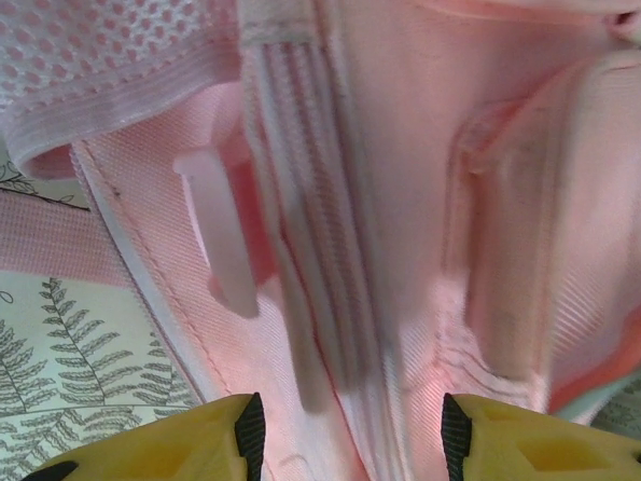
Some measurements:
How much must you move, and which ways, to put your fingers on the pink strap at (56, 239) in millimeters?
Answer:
The fingertips need to go 105 millimetres to the left, 14 millimetres up and 65 millimetres forward.
